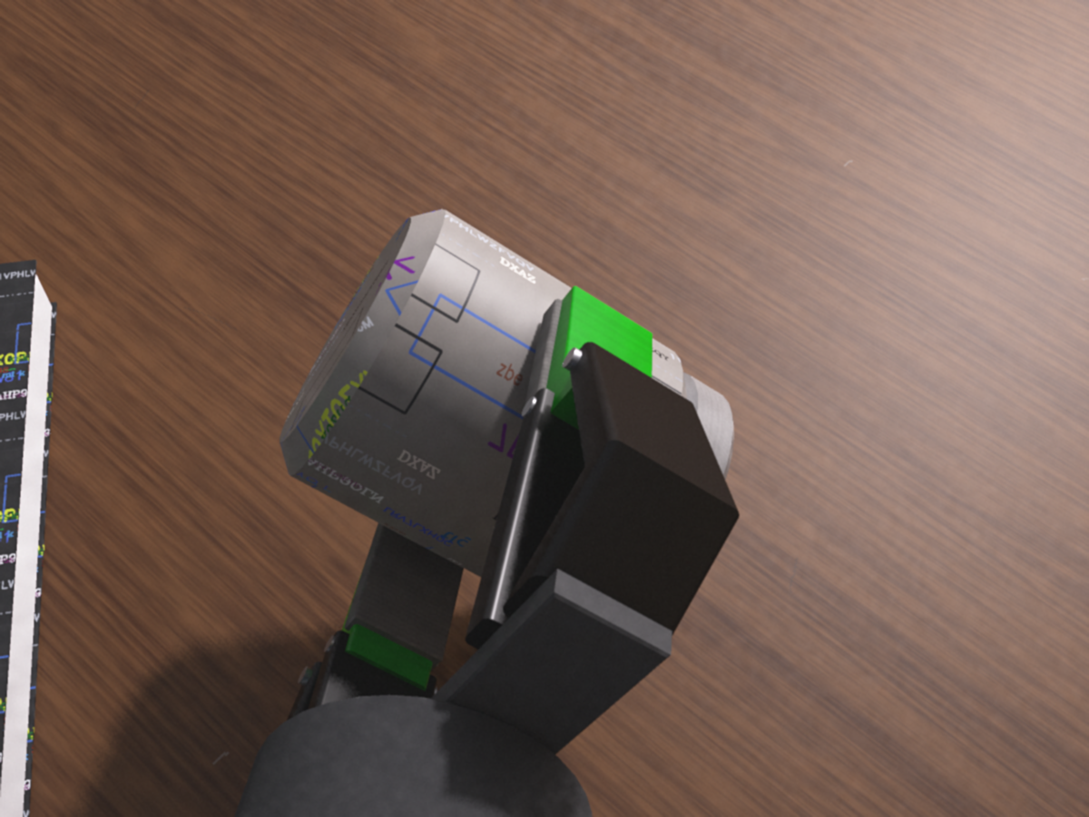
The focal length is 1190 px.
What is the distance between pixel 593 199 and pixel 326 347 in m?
0.18

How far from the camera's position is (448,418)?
26.8 cm

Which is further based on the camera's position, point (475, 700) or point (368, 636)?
point (368, 636)

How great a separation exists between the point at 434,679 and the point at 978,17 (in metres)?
0.41

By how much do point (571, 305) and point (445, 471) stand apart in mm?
48

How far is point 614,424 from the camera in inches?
7.71

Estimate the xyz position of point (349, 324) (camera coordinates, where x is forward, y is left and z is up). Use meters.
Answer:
(0.292, 0.048, 0.021)

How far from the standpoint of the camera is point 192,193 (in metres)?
0.46

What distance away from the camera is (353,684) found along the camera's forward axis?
0.920 feet

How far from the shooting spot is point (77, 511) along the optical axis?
0.38 metres

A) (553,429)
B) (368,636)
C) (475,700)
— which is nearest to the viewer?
(475,700)

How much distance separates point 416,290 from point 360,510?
60 mm

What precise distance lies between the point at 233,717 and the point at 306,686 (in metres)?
0.06

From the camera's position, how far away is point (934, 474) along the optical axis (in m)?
0.40

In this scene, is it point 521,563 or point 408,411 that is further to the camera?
point 408,411

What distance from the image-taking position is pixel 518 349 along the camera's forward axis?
0.897 ft

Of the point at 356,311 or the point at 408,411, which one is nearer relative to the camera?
the point at 408,411

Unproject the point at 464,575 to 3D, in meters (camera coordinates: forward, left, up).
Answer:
(0.371, 0.025, -0.052)

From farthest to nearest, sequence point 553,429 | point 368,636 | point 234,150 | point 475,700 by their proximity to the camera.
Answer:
point 234,150
point 368,636
point 553,429
point 475,700

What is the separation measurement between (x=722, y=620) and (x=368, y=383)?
0.507 feet

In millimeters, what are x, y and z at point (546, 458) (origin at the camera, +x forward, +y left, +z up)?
(227, 0, -10)

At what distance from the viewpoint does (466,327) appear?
0.27 meters

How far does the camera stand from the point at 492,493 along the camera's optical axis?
0.28m
